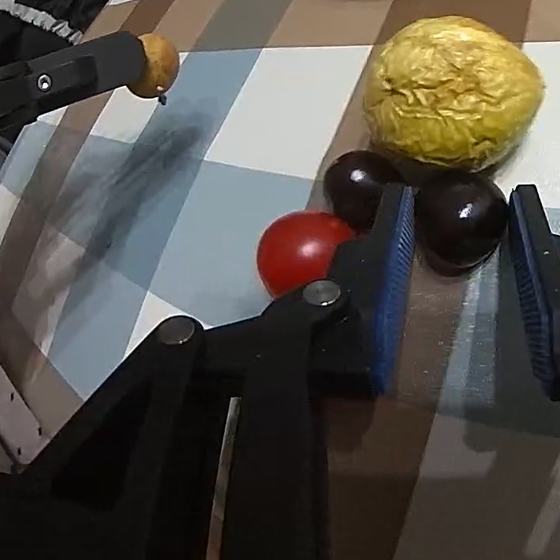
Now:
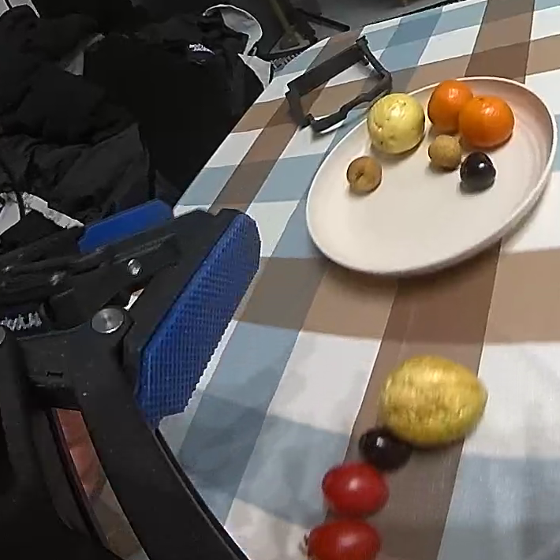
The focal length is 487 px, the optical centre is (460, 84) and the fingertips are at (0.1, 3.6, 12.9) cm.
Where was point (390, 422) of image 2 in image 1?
[385, 114]
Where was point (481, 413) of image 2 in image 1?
[532, 119]
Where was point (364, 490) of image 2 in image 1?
[322, 257]
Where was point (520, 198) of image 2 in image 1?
out of view
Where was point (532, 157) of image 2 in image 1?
out of view
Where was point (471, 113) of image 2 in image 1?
out of view
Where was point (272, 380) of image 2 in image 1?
[218, 113]
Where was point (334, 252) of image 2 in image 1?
out of view
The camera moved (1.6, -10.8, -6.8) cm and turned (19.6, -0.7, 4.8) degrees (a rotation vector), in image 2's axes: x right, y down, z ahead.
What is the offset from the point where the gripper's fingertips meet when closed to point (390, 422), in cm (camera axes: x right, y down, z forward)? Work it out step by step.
Same point in image 1: (385, 114)
Lens distortion: too large to triangulate
Depth: about 19.8 cm
Right of the camera: about -3.5 cm
Down from the camera: about 16.8 cm
From the fingertips = (right, down, depth) - fingertips = (-3.5, 16.8, 19.8) - (0.1, 3.6, 12.9) = (-3.6, 13.2, 6.9) cm
Between the fingers? no
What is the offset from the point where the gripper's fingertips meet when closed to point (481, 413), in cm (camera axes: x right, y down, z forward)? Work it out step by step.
Same point in image 1: (532, 119)
Lens distortion: too large to triangulate
Depth: about 20.5 cm
Right of the camera: about 1.1 cm
Down from the camera: about 16.7 cm
From the fingertips = (right, down, depth) - fingertips = (1.1, 16.7, 20.5) - (0.1, 3.6, 12.9) = (1.0, 13.1, 7.6) cm
Between the fingers? no
